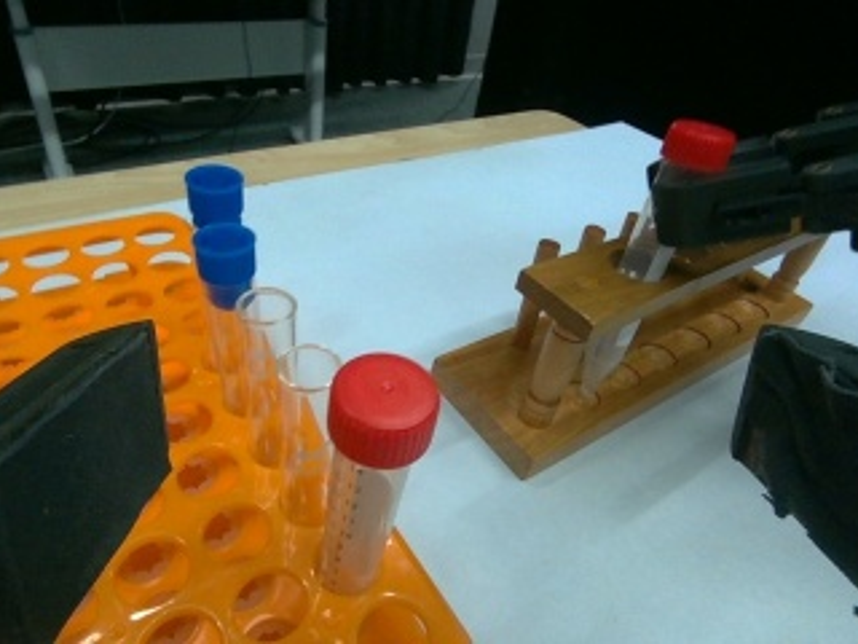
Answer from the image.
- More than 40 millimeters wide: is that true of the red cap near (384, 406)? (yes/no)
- no
